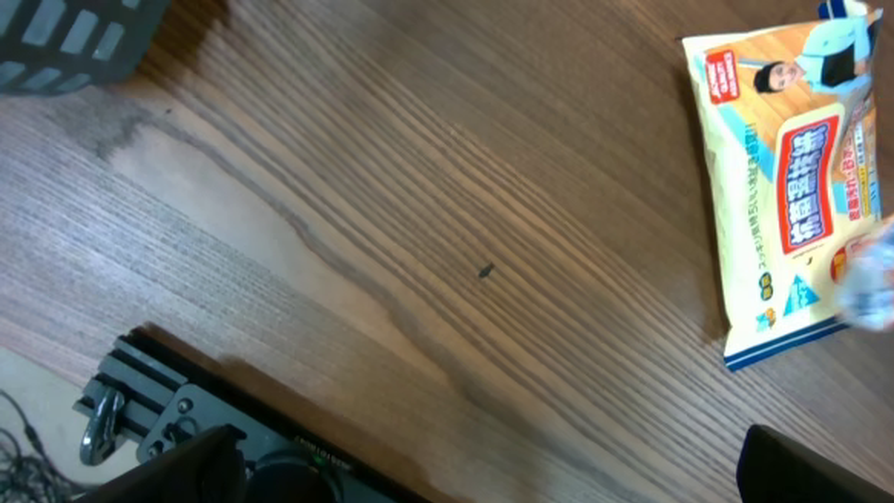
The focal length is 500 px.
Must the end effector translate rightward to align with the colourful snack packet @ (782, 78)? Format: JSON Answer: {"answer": true}
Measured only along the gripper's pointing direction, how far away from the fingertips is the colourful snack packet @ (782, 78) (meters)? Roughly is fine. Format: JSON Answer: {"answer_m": 0.24}
